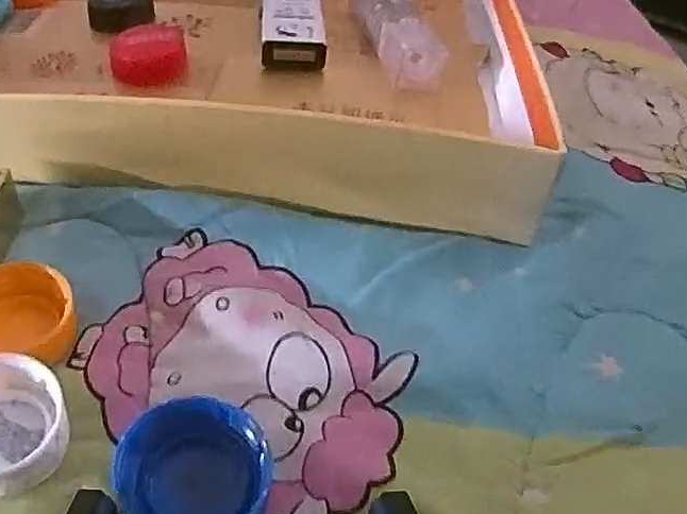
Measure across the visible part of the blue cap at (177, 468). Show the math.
Physical size ~ 3.1 cm
Edge pixels: (115, 451), (266, 494)
Apparent size = sqrt((266 - 115)**2 + (494 - 451)**2) = 157 px
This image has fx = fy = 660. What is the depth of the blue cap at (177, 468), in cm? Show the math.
Depth = focal length * physical size / apparent size = 660 * 3.1 / 157 = 13.0 cm
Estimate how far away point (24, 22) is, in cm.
27.0
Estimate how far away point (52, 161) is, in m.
0.188
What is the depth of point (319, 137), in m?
0.165
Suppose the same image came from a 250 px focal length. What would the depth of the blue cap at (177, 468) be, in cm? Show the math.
Depth = focal length * physical size / apparent size = 250 * 3.1 / 157 = 4.9 cm
